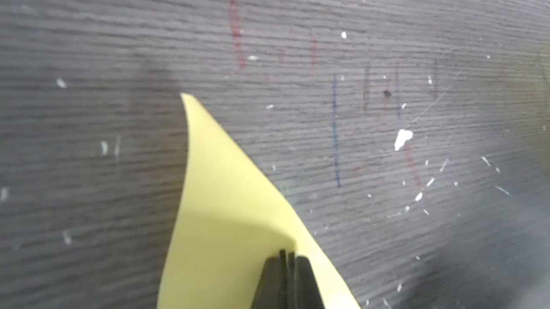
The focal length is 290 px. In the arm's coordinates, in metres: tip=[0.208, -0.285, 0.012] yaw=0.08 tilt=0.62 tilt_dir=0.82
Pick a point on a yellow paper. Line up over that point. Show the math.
Yellow paper: at (236, 223)
Where the gripper would land: (275, 275)
Gap right in the picture ≈ -0.013 m
Gap up in the picture ≈ 0.020 m
Picture right, in the arm's axes = (cos(yaw), sin(yaw)) = (cos(0.08), sin(0.08)) = (0.997, 0.080)
Picture up, in the arm's axes = (-sin(yaw), cos(yaw)) = (-0.080, 0.997)
Move = gap right × picture right + gap up × picture up = -0.013 × (0.997, 0.080) + 0.020 × (-0.080, 0.997) = (-0.015, 0.019) m
Goal = tip + move = (0.208, -0.285) + (-0.015, 0.019) = (0.193, -0.266) m
Length of the move = √((-0.015)² + 0.019²) = 0.024 m
Lined up already (within 0.02 m)? 0.024 ≥ 0.02, so no
